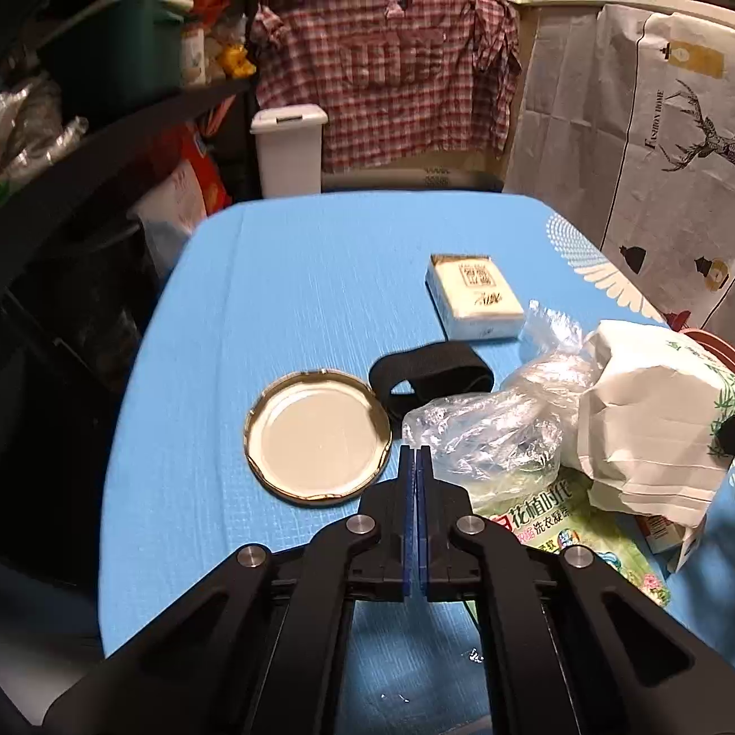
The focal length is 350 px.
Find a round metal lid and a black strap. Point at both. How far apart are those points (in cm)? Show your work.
Round metal lid: at (316, 435), depth ≈ 17.8 cm
Black strap: at (439, 368), depth ≈ 17.2 cm
Gap in the image plane ≈ 7.3 cm
Depth gap = 17.8 - 17.2 = 0.6 cm
Total distance = √(gap in the image plane² + depth gap²) = √(7.3² + 0.6²) = 7.3 cm
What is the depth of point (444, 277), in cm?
24.3
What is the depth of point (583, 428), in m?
0.142
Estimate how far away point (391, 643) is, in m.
0.116
